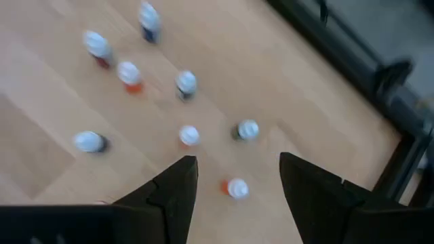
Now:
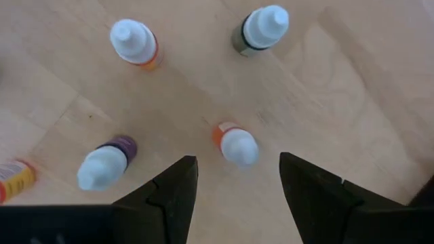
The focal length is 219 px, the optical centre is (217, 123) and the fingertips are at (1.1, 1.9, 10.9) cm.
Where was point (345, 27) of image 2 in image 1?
[290, 128]
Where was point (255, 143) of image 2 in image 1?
[247, 185]
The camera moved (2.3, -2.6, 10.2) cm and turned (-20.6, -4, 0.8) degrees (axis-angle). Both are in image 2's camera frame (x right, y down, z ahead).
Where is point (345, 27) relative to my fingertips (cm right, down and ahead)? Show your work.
Same point in image 1: (290, 128)
Lens distortion: small
Without the rotation = (290, 128) rotated by (20.6, 4, -0.8) degrees = (312, 44)
Shift in x = 312 - 345 = -33 px
Pixels from centre = 312 - 217 = 95 px
Depth = (focal length * move right - pixels from centre * move ahead) / shift = (219 * 2.3 - 95 * 10.2) / (-33) = (503.7 - 969) / (-33) = -465.3 / (-33) = 14.1 cm
Right of the camera = (x - centre x) * depth / focal length = (345 - 217) * 14.1 / 219 = 8.2 cm
Down from the camera = (y - centre y) * depth / focal length = (27 - 123) * 14.1 / 219 = -6.2 cm
From the fingertips = (right, down, depth) - fingertips = (8.2, -6.2, 14.1) - (1.1, 1.9, 10.9) = (7.1, -8.1, 3.2) cm
Between the fingers? no
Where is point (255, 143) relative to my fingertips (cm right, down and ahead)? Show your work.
Same point in image 1: (247, 185)
Lens distortion: small
Without the rotation = (247, 185) rotated by (20.6, 4, -0.8) degrees = (262, 104)
Shift in y = 104 - 143 = -39 px
Pixels from centre = 104 - 123 = -19 px
Depth = (focal length * move down - pixels from centre * move ahead) / shift = (219 * (-2.6) - (-19) * 10.2) / (-39) = (-569.4 - (-193.8)) / (-39) = -375.6 / (-39) = 9.6 cm
Right of the camera = (x - centre x) * depth / focal length = (255 - 217) * 9.6 / 219 = 1.7 cm
Down from the camera = (y - centre y) * depth / focal length = (143 - 123) * 9.6 / 219 = 0.9 cm
From the fingertips = (right, down, depth) - fingertips = (1.7, 0.9, 9.6) - (1.1, 1.9, 10.9) = (0.6, -1.0, -1.3) cm
Between the fingers? maybe
